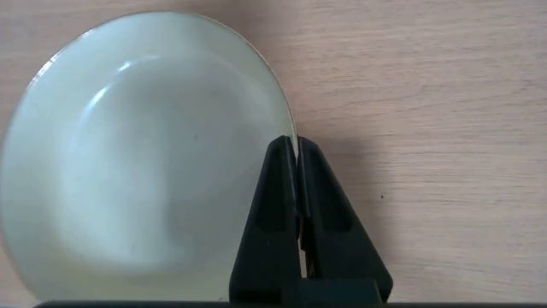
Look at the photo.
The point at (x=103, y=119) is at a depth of 0.167 m.
